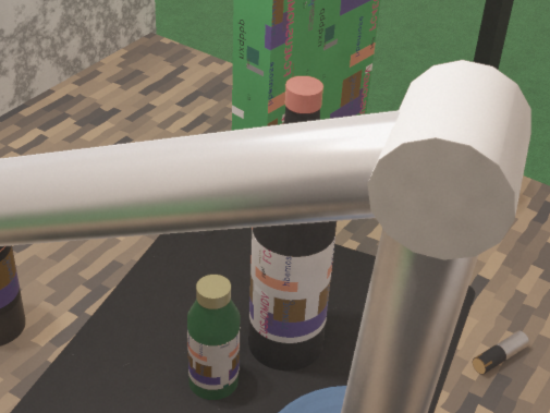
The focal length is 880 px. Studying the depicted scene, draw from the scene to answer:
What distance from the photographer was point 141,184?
39.8cm

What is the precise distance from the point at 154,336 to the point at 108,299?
73mm

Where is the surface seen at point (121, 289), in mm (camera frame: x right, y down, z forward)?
(-163, 88, 944)

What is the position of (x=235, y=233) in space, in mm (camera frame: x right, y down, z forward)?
(-45, 32, 1022)

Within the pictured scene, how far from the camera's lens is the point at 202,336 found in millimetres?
781

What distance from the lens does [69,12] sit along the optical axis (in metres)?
1.224

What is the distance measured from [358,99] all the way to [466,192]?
822 mm

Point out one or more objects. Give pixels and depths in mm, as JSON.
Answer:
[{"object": "battery", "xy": [500, 352], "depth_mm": 870}, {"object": "bottle", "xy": [291, 268], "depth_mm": 779}, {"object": "box", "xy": [307, 27], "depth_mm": 980}]

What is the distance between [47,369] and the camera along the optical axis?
854mm

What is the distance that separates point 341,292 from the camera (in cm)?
95.3

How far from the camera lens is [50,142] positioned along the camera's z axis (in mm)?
1149

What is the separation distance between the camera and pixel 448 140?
32.1cm

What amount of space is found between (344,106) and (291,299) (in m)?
0.391

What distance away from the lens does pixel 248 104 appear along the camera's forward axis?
3.316 ft

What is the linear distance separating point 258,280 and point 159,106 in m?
0.490
